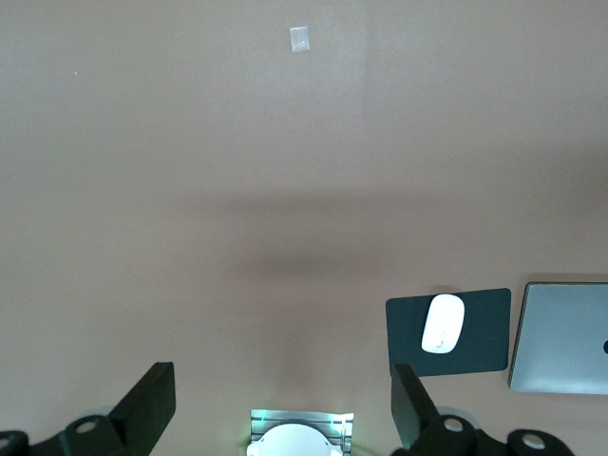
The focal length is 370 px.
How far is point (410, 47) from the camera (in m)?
0.50
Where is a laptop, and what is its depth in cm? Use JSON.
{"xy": [560, 356], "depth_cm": 62.4}
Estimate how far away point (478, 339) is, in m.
0.63
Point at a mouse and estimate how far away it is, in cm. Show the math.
Pixel: (446, 311)
Opposite edges: (427, 320), (461, 328)
Size in the image = √((461 - 427)² + (328 - 320)²) = 35 px
Actual size ≈ 5.8 cm
Distance = focal length · actual size / size in the image = 370 · 5.8 / 35 = 61.3 cm
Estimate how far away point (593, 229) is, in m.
0.56
